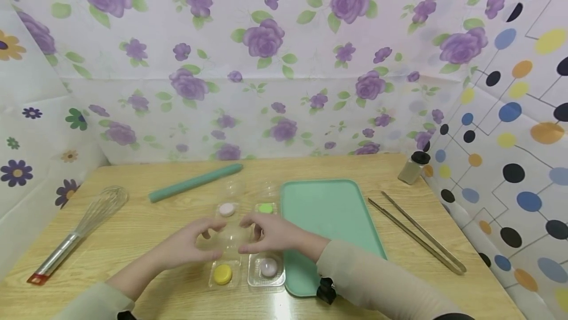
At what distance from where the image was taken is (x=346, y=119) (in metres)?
0.64

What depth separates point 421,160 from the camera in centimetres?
59.1

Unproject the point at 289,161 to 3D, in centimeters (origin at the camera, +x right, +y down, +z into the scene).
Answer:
(1.4, 0.3, 70.0)

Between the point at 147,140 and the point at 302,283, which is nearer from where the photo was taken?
the point at 302,283

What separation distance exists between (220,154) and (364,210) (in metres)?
0.46

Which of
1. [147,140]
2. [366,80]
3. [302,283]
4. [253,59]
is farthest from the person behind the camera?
[147,140]

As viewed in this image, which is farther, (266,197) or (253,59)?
(266,197)

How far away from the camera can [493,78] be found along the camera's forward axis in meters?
0.45

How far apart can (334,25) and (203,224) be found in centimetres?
52.3

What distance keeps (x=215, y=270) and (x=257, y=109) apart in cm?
43.6

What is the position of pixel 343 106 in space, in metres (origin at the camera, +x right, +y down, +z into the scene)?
(0.161, -0.169, 0.607)

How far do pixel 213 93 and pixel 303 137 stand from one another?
0.29 metres

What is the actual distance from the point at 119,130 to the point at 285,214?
0.51 meters

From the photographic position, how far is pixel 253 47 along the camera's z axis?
481 mm

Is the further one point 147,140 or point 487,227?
point 147,140

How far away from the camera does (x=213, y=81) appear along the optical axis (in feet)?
1.73

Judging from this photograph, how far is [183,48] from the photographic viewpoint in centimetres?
47.0

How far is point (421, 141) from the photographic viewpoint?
67.2 centimetres

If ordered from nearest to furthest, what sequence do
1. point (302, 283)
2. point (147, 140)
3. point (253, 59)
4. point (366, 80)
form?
point (302, 283) → point (253, 59) → point (366, 80) → point (147, 140)

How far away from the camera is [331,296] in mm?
373

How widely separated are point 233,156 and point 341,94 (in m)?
0.38

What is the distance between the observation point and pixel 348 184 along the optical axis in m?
0.62

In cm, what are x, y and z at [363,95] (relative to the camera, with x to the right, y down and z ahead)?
(21.3, -19.6, 59.2)
